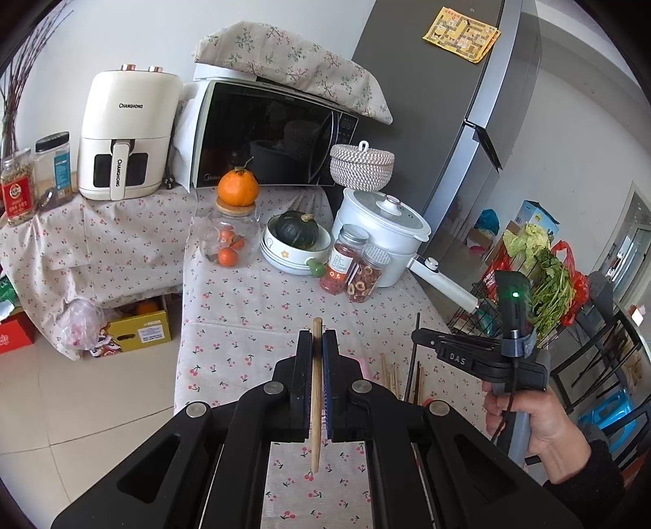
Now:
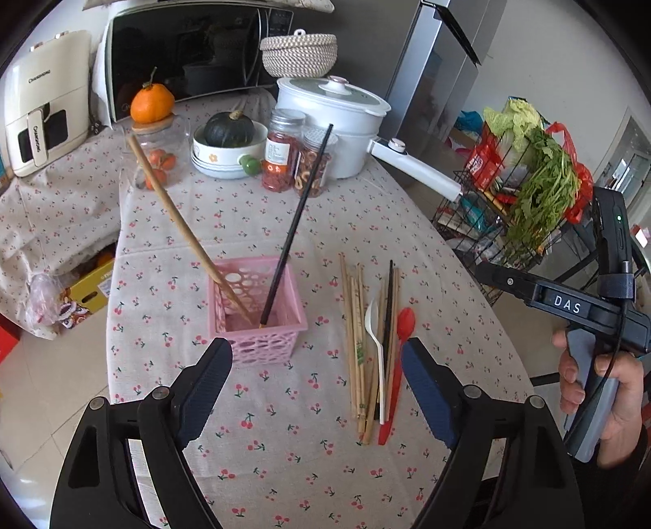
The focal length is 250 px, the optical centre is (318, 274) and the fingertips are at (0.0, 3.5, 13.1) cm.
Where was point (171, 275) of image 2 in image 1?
[248, 352]
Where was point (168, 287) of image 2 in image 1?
[244, 363]
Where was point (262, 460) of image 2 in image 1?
[319, 505]
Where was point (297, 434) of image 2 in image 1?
[347, 486]
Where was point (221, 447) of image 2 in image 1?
[287, 494]
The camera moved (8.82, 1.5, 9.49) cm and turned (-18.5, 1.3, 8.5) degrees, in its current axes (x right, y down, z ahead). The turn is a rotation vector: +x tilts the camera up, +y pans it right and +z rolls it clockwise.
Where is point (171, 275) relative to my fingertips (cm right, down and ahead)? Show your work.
Same point in image 1: (248, 352)
Lens distortion: too large to triangulate
Estimated depth ≈ 29.5 cm
Right of the camera ≈ -19.7 cm
Down from the camera ≈ 0.1 cm
From the fingertips = (right, down, depth) − fingertips = (-19.7, 0.1, 29.5) − (0.0, 3.5, 13.1) = (-19.7, -3.4, 16.4) cm
Between the fingers? no
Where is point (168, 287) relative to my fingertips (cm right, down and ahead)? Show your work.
Same point in image 1: (244, 363)
Lens distortion: too large to triangulate
Estimated depth ≈ 28.4 cm
Right of the camera ≈ -19.6 cm
Down from the camera ≈ 1.7 cm
From the fingertips = (right, down, depth) − fingertips = (-19.6, 1.7, 28.4) − (0.0, 3.5, 13.1) = (-19.6, -1.8, 15.3) cm
Between the fingers? no
